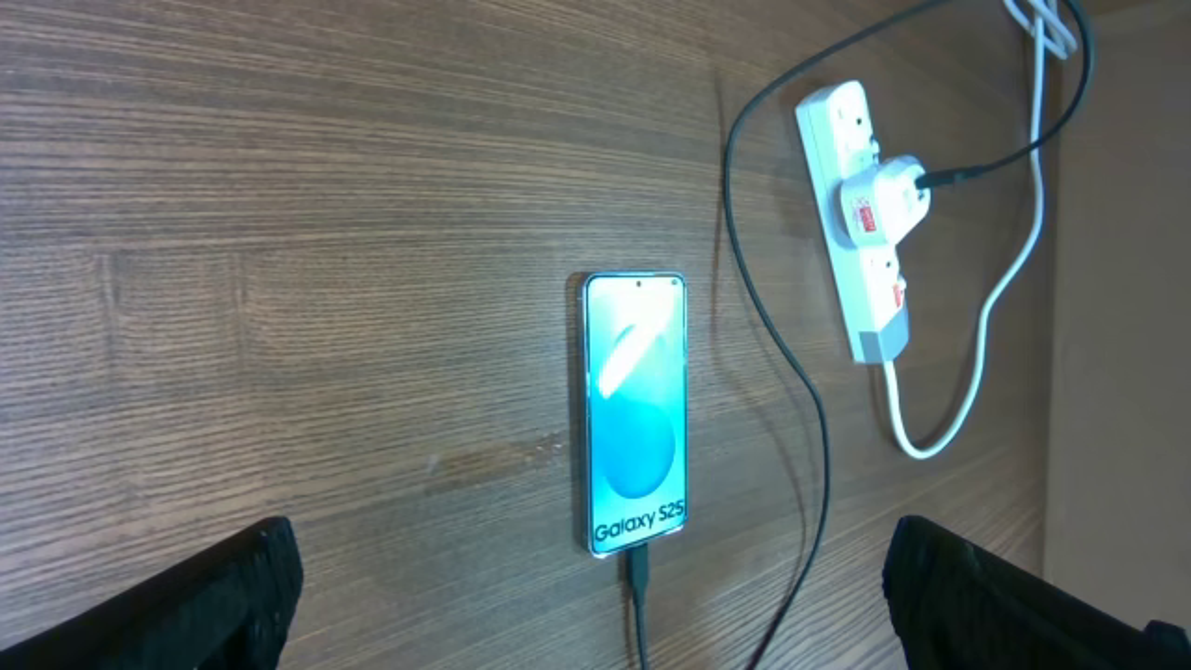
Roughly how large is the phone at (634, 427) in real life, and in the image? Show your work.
True size ≈ 14.7 cm
Edges: (633, 272), (635, 544)
Size in pixels = √((635 − 633)² + (544 − 272)²) = 272 px
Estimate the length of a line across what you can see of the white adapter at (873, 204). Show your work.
True size ≈ 20.3 cm
Edges: (845, 82), (906, 341)
Size in pixels = √((906 − 845)² + (341 − 82)²) = 266 px
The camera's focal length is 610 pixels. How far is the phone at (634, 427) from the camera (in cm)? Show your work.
Depth = focal length × true size / size in pixels = 610 × 14.7 / 272 = 33.0 cm
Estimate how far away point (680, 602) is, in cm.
36.5
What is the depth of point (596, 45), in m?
0.307
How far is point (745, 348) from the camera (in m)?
0.391
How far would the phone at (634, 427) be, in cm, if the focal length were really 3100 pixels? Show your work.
Depth = focal length × true size / size in pixels = 3100 × 14.7 / 272 = 167.5 cm
